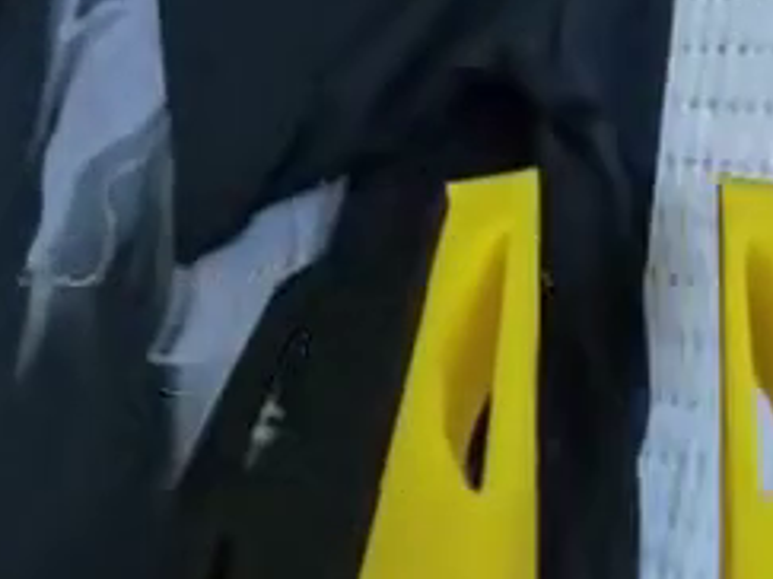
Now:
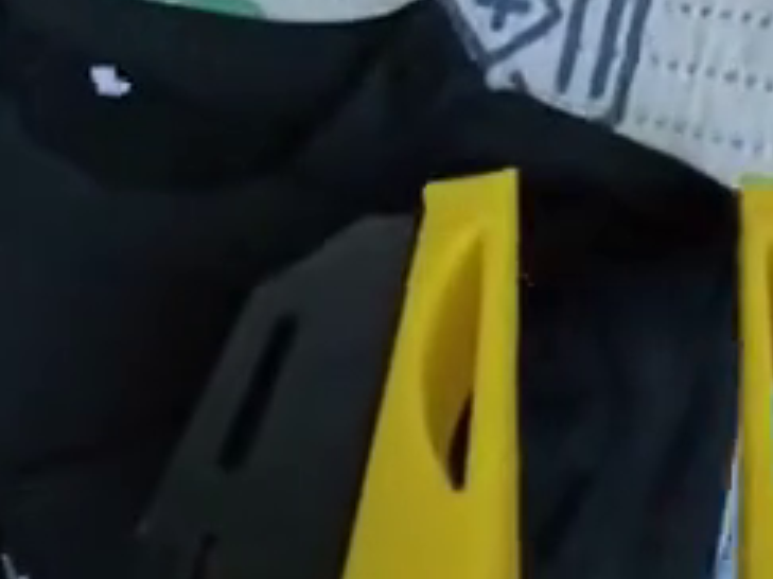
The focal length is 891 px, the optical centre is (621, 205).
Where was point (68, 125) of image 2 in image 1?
out of view
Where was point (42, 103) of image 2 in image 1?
out of view
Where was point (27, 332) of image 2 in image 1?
out of view
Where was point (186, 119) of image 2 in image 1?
out of view
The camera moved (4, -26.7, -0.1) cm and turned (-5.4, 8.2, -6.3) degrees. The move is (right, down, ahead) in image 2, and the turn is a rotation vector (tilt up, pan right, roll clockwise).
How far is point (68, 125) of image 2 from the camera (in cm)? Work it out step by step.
Match in image 1: out of view, so can't triangulate
Estimated depth ≈ 24.2 cm
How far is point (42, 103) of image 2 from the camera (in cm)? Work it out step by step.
Match in image 1: out of view, so can't triangulate
Estimated depth ≈ 24.7 cm
